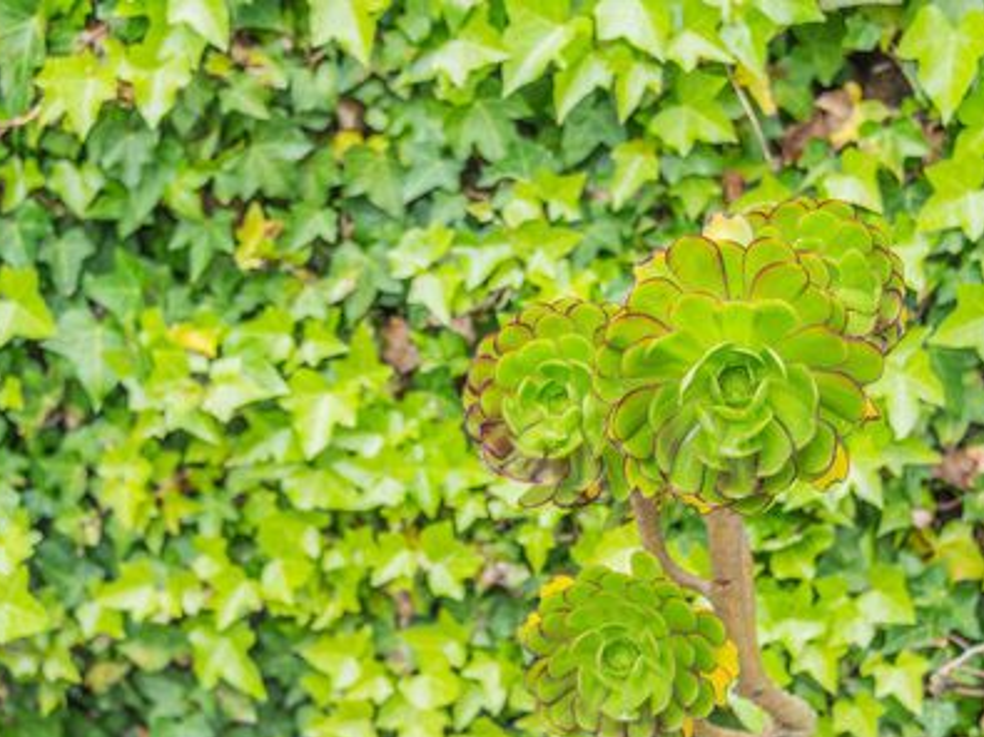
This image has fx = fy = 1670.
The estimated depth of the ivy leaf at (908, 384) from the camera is 38.3 inches.
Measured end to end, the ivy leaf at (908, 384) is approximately 2.5 inches.
